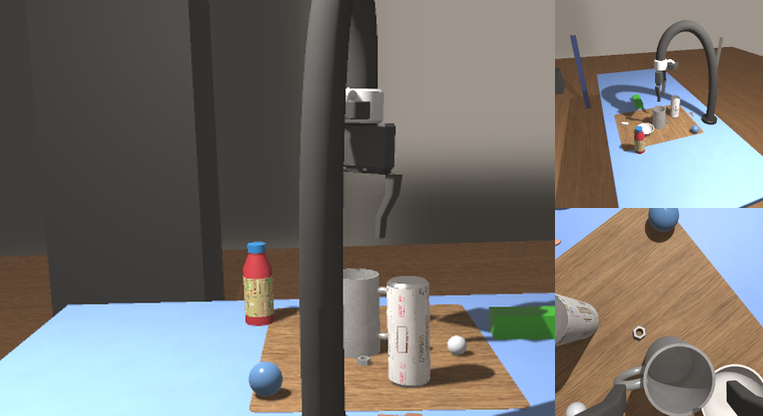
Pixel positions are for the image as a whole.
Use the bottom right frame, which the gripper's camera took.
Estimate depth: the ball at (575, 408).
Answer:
approx. 30.4 centimeters
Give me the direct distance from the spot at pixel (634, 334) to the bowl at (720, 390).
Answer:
approx. 14.8 centimeters
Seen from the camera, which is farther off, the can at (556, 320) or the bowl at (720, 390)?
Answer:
the bowl
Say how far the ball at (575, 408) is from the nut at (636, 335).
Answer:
approx. 12.4 centimeters
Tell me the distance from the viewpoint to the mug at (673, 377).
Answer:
approx. 33.0 centimeters
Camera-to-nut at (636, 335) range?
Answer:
approx. 32.6 centimeters
